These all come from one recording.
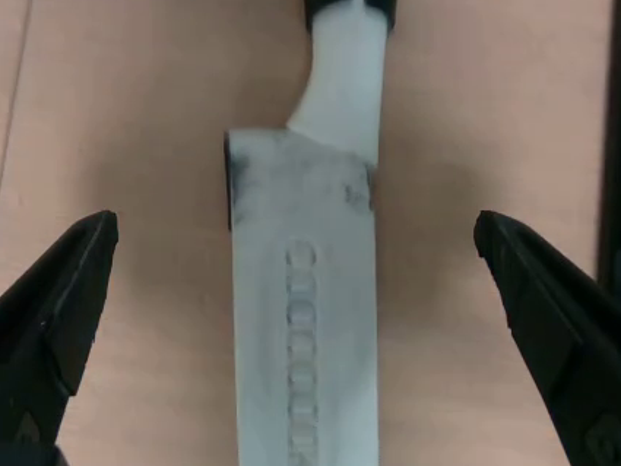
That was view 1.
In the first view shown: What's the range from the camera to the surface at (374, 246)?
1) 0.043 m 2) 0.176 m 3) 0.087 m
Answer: 2)
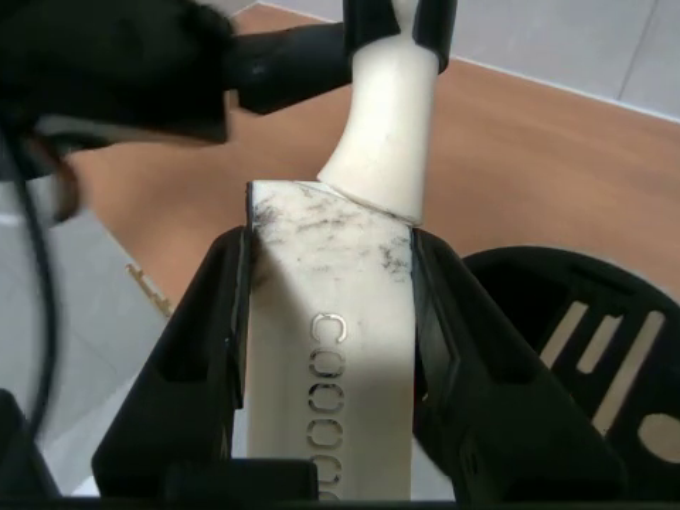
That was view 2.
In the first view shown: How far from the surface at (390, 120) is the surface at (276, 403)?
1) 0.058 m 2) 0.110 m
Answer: 2)
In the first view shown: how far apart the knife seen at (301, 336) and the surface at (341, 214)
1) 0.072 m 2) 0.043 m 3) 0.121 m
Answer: 2)
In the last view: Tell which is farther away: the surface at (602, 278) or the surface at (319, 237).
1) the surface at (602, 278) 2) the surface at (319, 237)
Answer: 1)
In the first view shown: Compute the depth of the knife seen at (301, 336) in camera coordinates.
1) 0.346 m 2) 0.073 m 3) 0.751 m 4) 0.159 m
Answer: 4)
